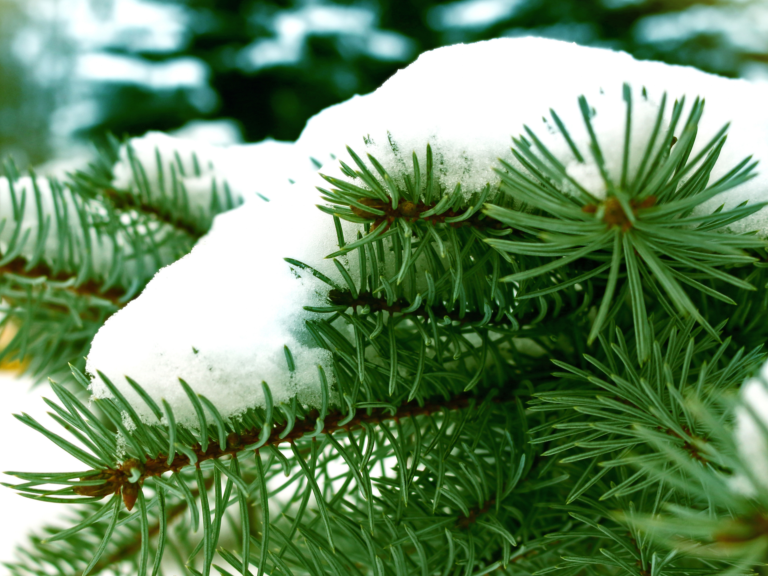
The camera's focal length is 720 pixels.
What distance separates the pine branch at (250,440) from the camera? A rough figure will do.
Answer: 14 cm.
